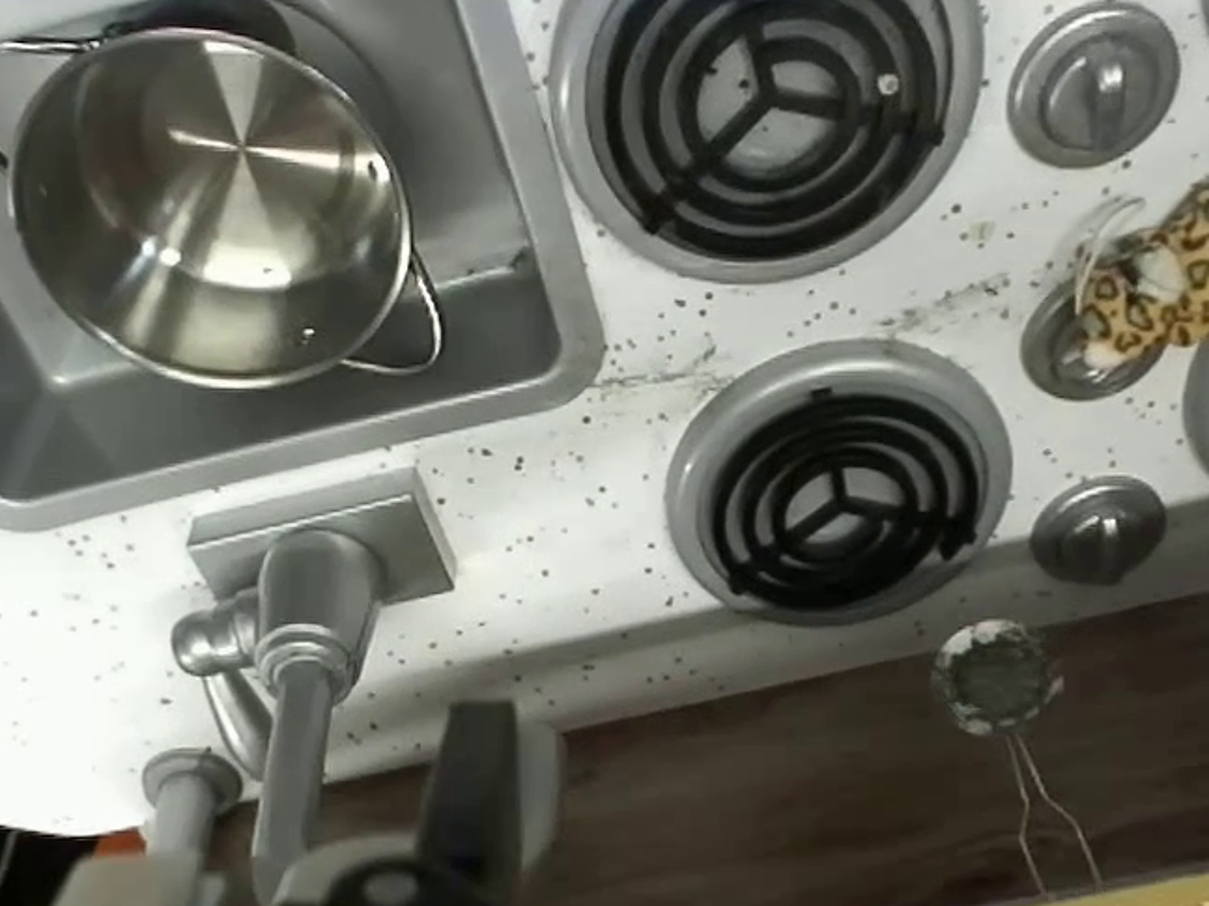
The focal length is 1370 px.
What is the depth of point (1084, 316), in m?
0.487
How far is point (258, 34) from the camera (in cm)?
42.9
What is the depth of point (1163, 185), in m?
0.459
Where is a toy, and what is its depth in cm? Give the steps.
Pixel: (1180, 281)
Edge pixels: (1136, 231), (1190, 346)
Span in the image = √((1190 − 1136)² + (346 − 231)²) = 127 px
Actual span ≈ 4.7 cm
Depth = focal length × actual span ÷ span in the image = 1370 × 4.7 ÷ 127 = 50.7 cm
